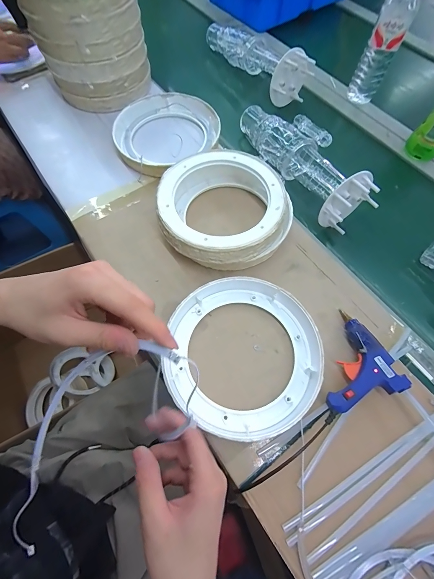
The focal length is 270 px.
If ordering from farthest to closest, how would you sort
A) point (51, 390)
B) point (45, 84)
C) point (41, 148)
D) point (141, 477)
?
point (51, 390) > point (45, 84) > point (41, 148) > point (141, 477)

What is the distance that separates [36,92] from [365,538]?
1046mm

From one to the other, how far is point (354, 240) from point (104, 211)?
479 mm

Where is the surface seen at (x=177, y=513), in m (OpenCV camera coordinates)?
(-0.032, 0.183, 0.220)

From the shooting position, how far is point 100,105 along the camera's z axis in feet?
1.979

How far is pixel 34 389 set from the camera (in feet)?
3.290

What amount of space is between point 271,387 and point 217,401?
7.7 cm

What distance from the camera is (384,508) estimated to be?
320 mm

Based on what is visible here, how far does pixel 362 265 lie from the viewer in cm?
51.9

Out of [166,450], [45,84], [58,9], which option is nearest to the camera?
[166,450]

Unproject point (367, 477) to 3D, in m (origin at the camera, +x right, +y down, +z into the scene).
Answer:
(0.183, 0.230, 0.330)

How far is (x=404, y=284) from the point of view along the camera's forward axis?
0.512 m

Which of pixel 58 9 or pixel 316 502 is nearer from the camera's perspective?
pixel 316 502

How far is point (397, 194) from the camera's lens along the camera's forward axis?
1.811 feet

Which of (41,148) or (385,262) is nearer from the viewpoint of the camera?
(385,262)

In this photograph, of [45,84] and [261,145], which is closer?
[261,145]

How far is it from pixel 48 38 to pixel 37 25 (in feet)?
0.085

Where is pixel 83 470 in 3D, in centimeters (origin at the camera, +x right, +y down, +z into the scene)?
(-19.9, 27.1, 40.5)

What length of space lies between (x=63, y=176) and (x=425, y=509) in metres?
0.824

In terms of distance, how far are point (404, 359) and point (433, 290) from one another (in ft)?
0.531

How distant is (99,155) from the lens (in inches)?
22.74

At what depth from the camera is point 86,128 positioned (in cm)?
59.9

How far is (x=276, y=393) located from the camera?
0.368 m
